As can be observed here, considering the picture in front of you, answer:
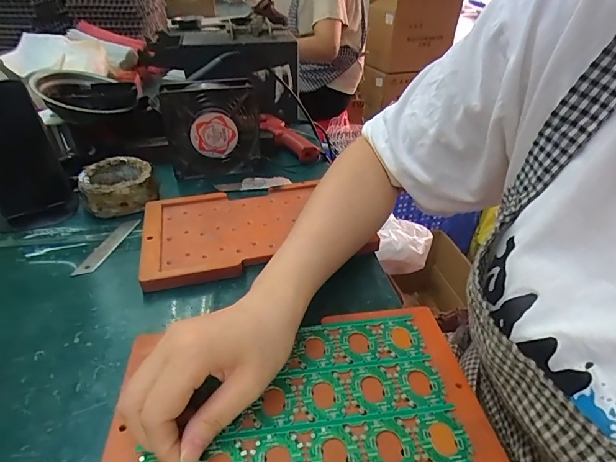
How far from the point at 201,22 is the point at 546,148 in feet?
6.629

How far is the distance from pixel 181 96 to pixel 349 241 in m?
0.292

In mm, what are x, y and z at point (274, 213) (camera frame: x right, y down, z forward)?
(-39, -20, 455)

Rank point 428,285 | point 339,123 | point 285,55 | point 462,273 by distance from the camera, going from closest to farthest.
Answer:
point 285,55
point 462,273
point 428,285
point 339,123

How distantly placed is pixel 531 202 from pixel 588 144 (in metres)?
0.045

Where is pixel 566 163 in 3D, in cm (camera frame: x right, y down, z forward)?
(14.8, -3.9, 22.5)

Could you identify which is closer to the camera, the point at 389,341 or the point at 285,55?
the point at 389,341

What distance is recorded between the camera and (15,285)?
361 mm

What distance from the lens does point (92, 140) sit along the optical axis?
0.545 m

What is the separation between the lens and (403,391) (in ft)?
0.884

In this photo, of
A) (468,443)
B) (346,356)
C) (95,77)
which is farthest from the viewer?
(95,77)

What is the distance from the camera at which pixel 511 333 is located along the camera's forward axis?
0.221 m

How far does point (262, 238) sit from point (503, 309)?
9.91 inches

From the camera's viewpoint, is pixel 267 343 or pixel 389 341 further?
pixel 389 341

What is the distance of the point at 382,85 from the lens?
8.118 feet

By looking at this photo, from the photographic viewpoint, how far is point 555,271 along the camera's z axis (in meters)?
0.212

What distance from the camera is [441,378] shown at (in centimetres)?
27.9

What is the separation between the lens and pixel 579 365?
0.192m

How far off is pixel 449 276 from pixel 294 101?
2.621 ft

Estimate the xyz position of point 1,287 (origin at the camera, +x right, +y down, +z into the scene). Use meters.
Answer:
(-0.282, 0.052, 0.359)

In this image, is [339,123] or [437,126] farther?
[339,123]

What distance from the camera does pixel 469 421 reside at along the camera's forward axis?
0.834ft

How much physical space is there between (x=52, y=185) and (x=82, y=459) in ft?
1.059
